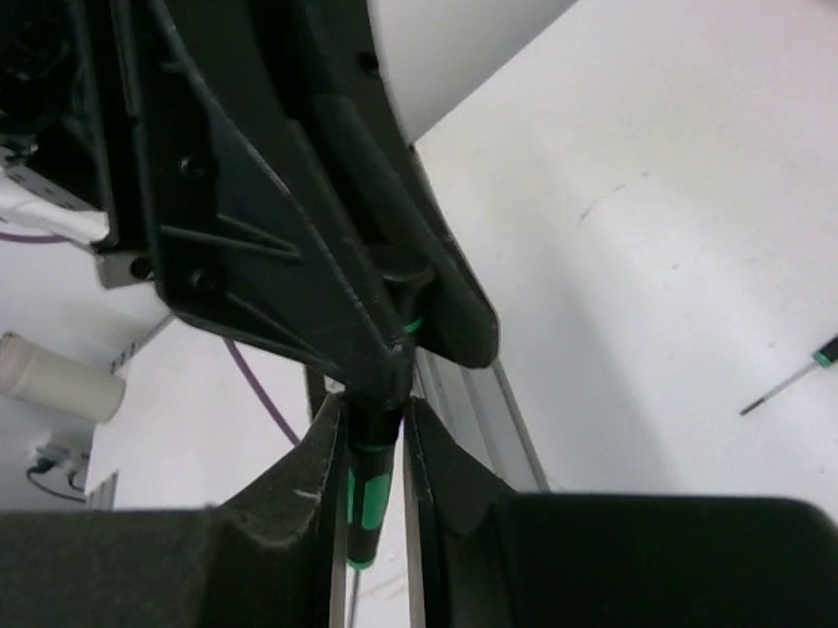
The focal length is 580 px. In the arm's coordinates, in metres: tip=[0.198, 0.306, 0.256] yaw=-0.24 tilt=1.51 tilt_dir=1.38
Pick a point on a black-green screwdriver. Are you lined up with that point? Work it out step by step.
Black-green screwdriver: at (825, 359)
Where the gripper would land, going straight down: (702, 587)
Error right in the picture: about 0.100 m
Error up in the picture: about 0.101 m
Picture right, in the arm's axes = (cos(yaw), sin(yaw)) = (cos(-0.24), sin(-0.24)) = (0.971, -0.238)
Picture up, in the arm's axes = (-sin(yaw), cos(yaw)) = (0.238, 0.971)
Move = error right * picture right + error up * picture up = 0.100 * (0.971, -0.238) + 0.101 * (0.238, 0.971) = (0.121, 0.074) m
New position = tip + move = (0.198, 0.306) + (0.121, 0.074) = (0.319, 0.380) m
Length of the move = sqrt(0.121^2 + 0.074^2) = 0.142 m
Lined up (within 0.02 m)? 0.142 >= 0.02, so no
